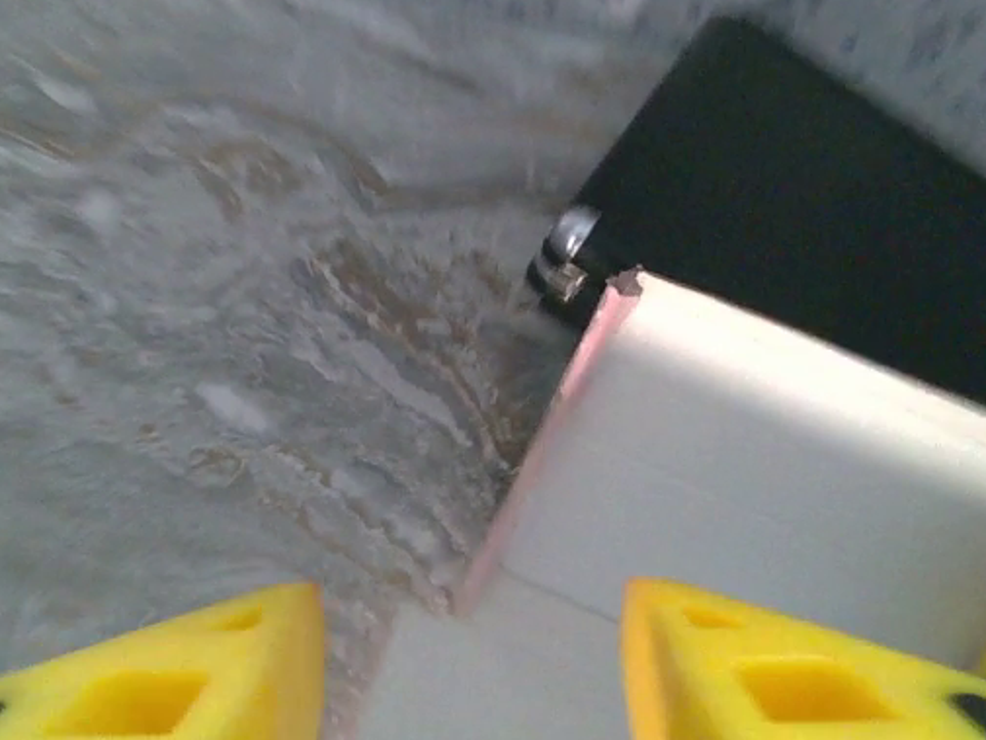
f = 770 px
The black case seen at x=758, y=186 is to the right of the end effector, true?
Yep
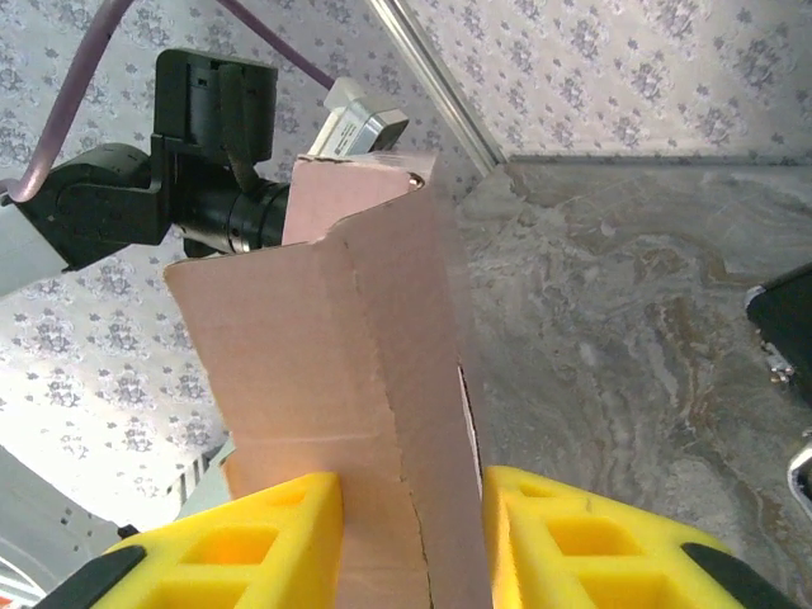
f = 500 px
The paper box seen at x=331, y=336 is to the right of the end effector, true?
Nope
